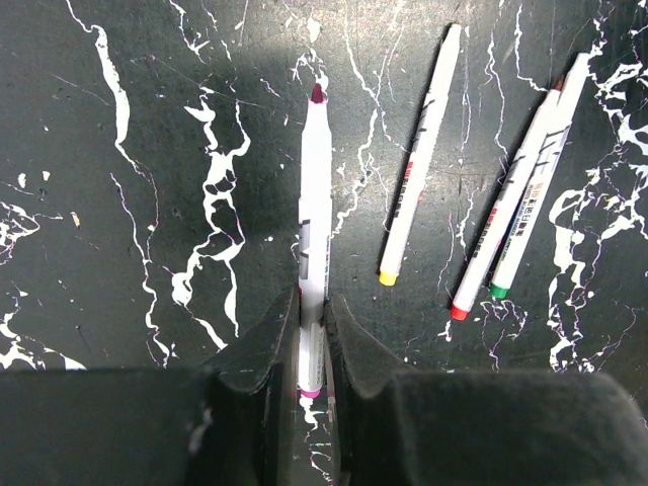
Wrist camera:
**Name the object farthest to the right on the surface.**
A white pen with a green end

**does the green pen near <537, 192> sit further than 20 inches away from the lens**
No.

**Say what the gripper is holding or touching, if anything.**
A white pen with a magenta end

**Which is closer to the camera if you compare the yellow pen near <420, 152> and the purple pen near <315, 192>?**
purple pen

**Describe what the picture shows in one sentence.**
A dark gripper is over a black, white-veined marble-look surface with four white pens that have differently coloured ends.

